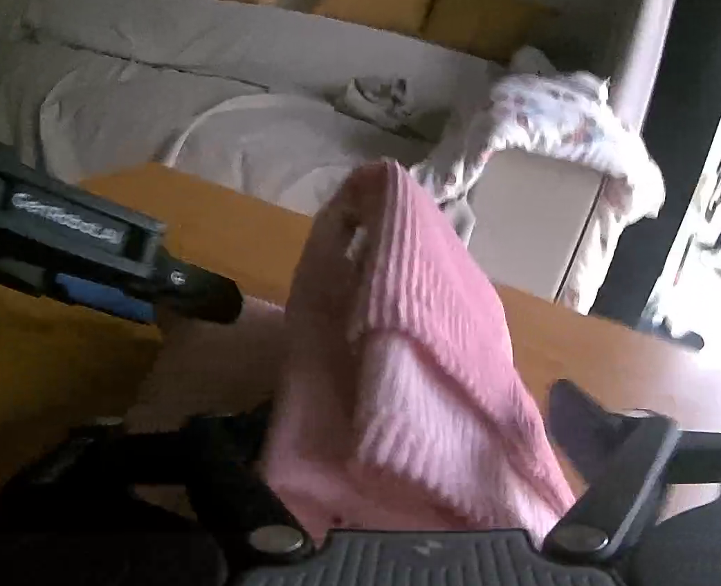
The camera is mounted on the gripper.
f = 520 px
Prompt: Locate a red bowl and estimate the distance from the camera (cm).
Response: This photo doesn't show any red bowl.

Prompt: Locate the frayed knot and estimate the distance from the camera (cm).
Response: I don't see the frayed knot anywhere in the frame.

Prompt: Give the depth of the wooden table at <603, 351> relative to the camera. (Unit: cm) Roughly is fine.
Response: Estimated at 36 cm.

